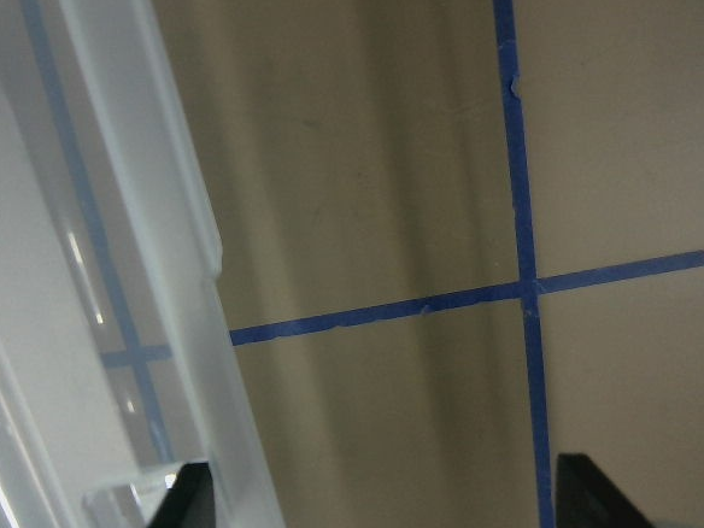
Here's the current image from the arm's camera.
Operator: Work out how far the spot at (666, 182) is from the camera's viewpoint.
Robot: Depth: 31.5 centimeters.
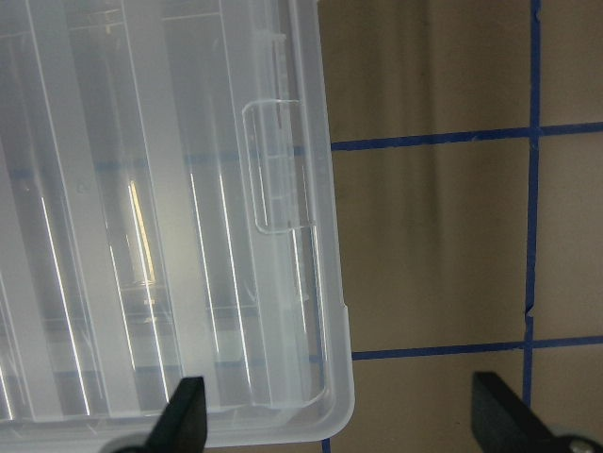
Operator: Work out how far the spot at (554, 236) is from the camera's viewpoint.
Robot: Depth: 47.2 centimeters.
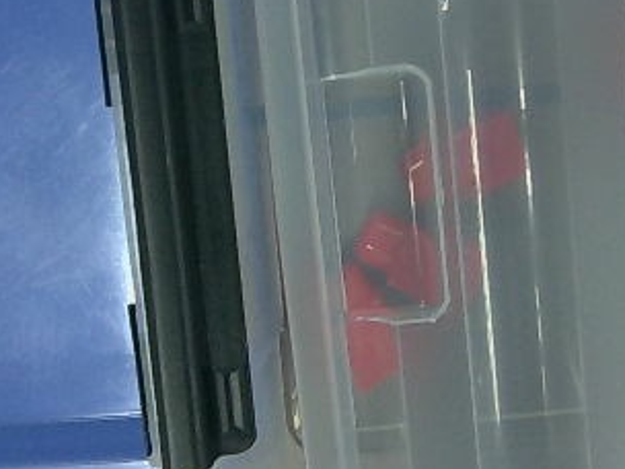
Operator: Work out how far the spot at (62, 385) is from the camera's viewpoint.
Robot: Depth: 49.8 centimeters.
